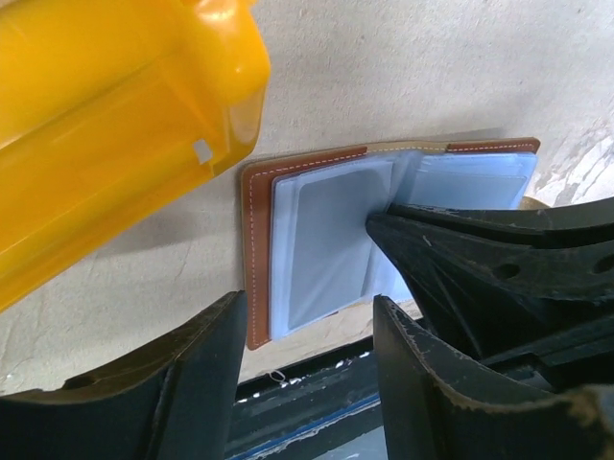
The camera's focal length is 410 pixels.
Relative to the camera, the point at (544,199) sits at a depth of 28.8 cm.
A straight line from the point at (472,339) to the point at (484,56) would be 12.7 cm long.
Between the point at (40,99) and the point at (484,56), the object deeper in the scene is the point at (484,56).
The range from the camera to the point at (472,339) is 16.4 cm.
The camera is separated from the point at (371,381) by 30.7 cm.
